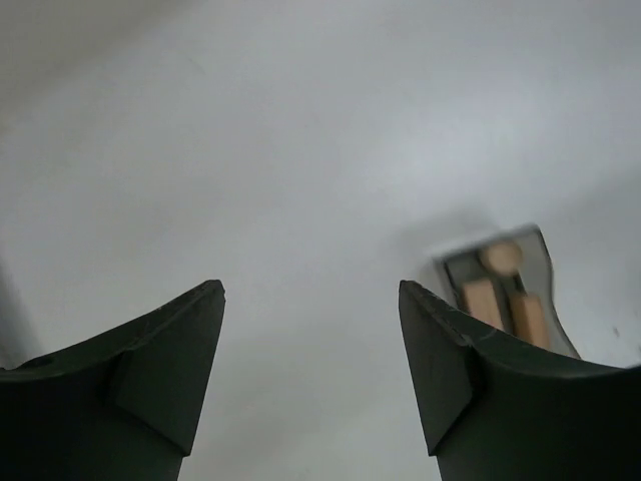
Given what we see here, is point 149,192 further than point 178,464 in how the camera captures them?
Yes

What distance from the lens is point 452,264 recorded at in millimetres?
384

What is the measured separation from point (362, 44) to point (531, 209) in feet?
0.78

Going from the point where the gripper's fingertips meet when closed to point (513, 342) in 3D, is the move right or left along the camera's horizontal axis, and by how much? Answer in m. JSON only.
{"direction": "right", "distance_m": 0.048}

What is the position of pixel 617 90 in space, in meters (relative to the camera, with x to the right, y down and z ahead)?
(0.281, -0.148, 0.370)

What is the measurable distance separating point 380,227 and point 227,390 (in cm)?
23.1

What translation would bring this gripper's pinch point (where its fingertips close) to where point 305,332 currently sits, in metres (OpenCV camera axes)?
(-0.012, 0.072, 0.251)

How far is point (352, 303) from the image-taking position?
0.40 metres

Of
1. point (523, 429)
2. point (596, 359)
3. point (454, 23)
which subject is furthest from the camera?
point (454, 23)

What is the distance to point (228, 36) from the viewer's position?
16.41 inches

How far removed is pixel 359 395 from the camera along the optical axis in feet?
1.29

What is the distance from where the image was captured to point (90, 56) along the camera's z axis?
1.298ft

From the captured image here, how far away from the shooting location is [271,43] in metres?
0.41

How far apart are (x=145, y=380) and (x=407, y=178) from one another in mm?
344

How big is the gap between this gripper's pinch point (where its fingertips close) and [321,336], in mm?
260

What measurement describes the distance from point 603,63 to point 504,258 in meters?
0.21

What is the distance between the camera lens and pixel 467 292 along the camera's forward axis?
1.251 ft

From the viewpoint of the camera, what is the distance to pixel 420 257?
0.39 meters

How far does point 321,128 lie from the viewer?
40.4 centimetres

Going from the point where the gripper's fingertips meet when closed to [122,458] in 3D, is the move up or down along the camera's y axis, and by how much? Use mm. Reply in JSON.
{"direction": "down", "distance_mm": 27}

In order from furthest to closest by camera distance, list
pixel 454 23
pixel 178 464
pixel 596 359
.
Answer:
1. pixel 454 23
2. pixel 596 359
3. pixel 178 464

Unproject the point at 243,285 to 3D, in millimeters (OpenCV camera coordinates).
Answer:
(-83, 41, 410)

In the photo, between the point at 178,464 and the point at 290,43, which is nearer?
the point at 178,464

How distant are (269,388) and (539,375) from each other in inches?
14.98

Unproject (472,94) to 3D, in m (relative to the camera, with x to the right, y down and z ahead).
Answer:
(0.148, -0.150, 0.386)

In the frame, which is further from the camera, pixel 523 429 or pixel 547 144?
pixel 547 144

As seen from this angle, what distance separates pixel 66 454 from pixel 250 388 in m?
0.36
